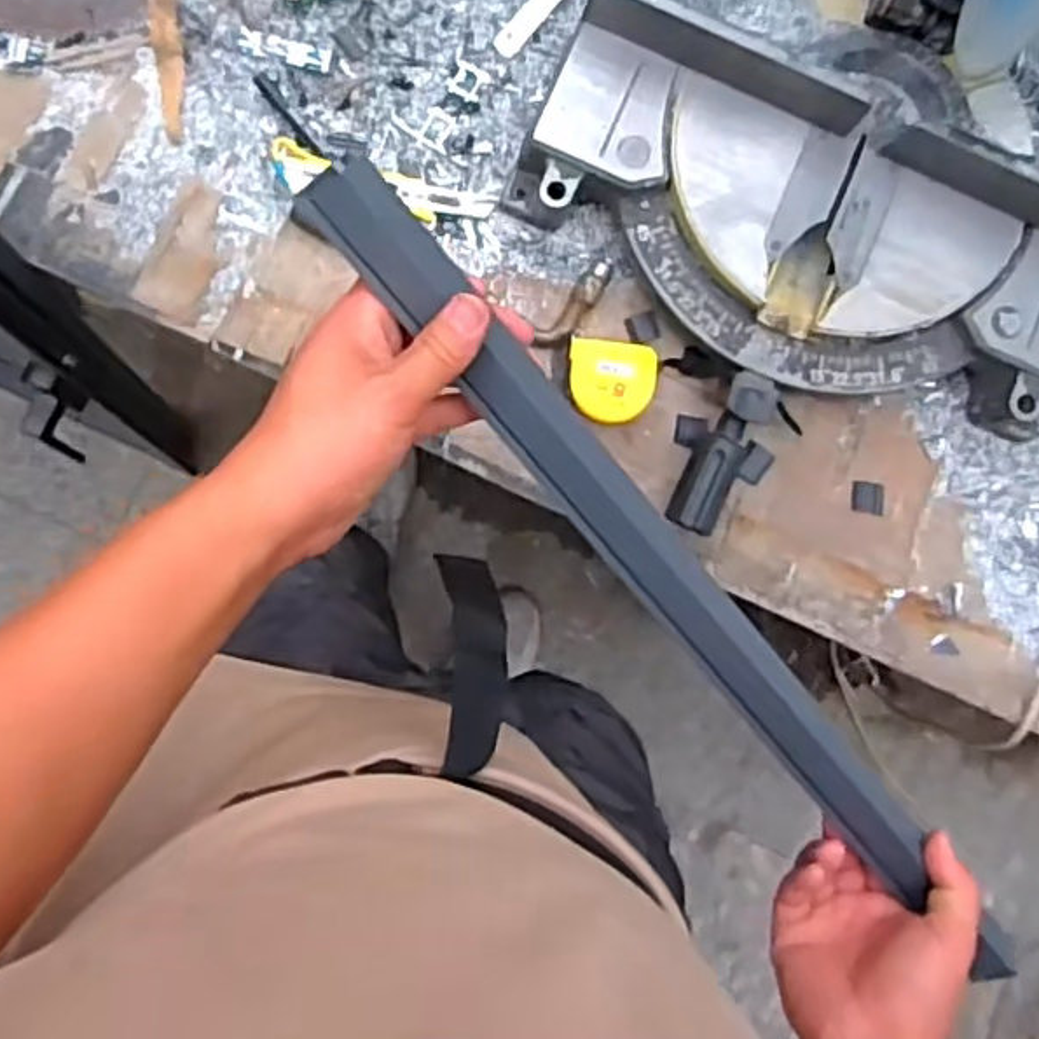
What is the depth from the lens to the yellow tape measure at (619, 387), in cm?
80.3
